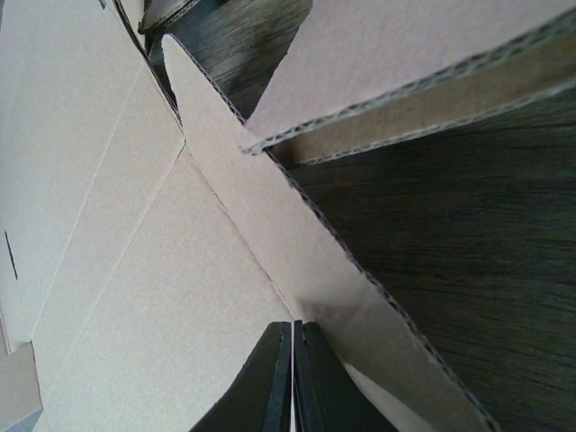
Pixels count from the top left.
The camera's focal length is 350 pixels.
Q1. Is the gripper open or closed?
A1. Closed, or very nearly so

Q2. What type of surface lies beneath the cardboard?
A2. A dark, wood-grained surface

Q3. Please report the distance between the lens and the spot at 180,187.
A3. around 14.5 cm

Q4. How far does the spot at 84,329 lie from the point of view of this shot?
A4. around 21.6 cm

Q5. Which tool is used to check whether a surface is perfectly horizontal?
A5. A spirit level

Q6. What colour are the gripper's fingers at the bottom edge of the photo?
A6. Black

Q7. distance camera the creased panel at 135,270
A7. around 17.1 cm

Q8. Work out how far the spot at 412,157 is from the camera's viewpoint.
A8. around 8.8 cm

